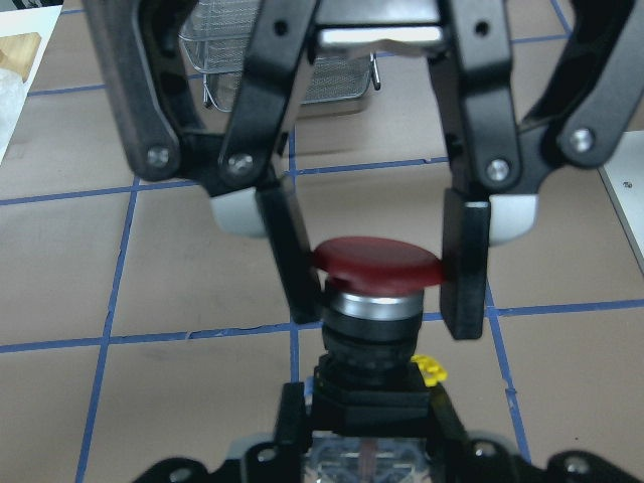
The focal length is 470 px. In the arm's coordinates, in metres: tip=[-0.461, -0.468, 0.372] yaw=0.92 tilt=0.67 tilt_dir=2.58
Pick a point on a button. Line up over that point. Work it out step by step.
Button: pixel (377, 264)
Spot straight below the gripper: (361, 410)
Error right in the picture ~ 0.007 m
Error up in the picture ~ 0.028 m
Picture right, in the arm's axes = (cos(yaw), sin(yaw)) = (cos(0.92), sin(0.92)) = (0.606, 0.796)
Picture up, in the arm's axes = (-sin(yaw), cos(yaw)) = (-0.796, 0.606)
Move = error right * picture right + error up * picture up = 0.007 * (0.606, 0.796) + 0.028 * (-0.796, 0.606) = (-0.018, 0.023) m
New position = tip + move = (-0.461, -0.468) + (-0.018, 0.023) = (-0.479, -0.445) m
Distance to move = sqrt((-0.018)**2 + 0.023**2) = 0.029 m
Already lined up (within 0.02 m)? 0.029 >= 0.02, so no
